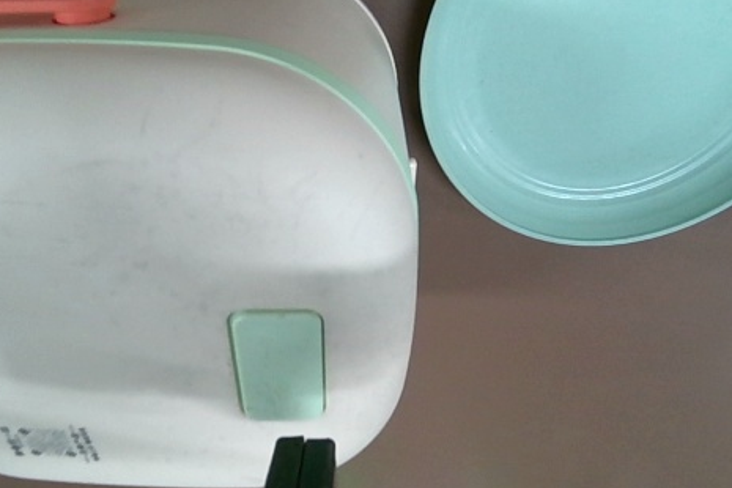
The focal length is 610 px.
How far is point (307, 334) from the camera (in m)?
0.165
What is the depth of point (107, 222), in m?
0.147
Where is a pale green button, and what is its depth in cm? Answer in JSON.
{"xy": [277, 362], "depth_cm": 17.1}
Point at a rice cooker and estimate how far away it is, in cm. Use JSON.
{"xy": [123, 214], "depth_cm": 14.6}
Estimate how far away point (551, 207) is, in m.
0.335
